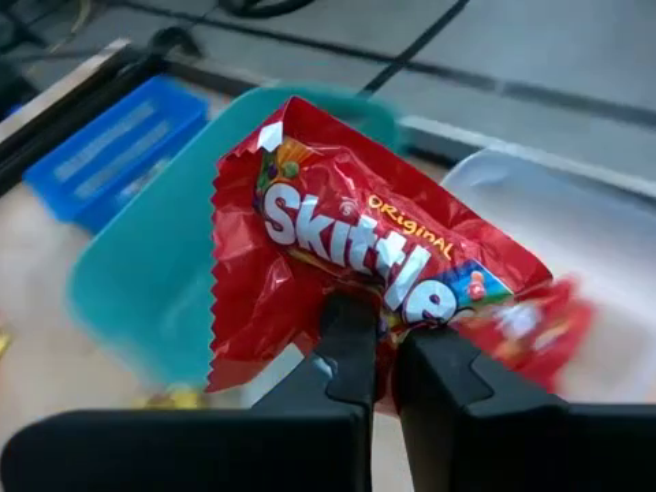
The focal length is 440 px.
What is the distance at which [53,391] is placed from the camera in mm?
323

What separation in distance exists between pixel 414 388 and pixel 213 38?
9.277ft

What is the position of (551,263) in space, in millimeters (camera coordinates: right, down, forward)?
(131, 10, 254)

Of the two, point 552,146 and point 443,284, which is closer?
point 443,284

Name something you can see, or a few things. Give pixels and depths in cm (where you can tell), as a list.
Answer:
- clear bin (623, 246)
- teal bin (145, 287): 30.7 cm

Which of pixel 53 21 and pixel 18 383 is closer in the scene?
pixel 18 383

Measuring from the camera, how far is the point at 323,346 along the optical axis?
7.7cm

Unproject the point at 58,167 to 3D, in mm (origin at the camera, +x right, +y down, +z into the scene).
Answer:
(-252, -73, 425)

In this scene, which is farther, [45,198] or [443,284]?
[45,198]

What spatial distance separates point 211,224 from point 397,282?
0.270 meters

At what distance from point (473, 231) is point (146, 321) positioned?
265mm

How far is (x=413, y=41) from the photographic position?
1.927 m

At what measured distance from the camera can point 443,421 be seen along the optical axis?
66mm

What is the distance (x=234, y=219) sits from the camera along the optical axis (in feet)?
0.324

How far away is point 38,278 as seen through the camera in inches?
16.03

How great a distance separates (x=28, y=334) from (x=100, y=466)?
40.4 cm

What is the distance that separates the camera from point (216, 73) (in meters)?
0.502

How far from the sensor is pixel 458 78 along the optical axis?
68.55 inches
